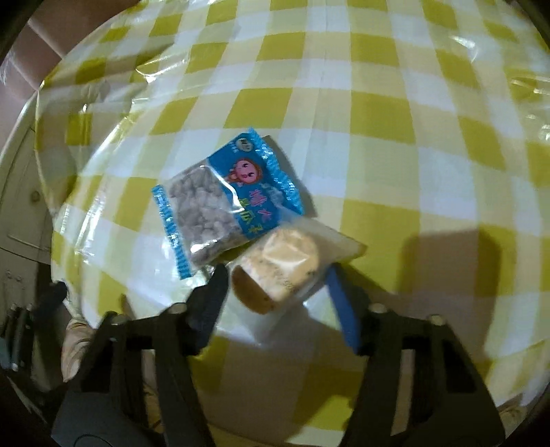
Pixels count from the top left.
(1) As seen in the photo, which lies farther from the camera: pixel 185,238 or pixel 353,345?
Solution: Pixel 185,238
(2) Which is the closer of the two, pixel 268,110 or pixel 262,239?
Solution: Pixel 262,239
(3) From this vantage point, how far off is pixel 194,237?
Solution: 13.3 cm
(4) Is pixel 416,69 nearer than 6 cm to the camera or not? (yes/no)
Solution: No
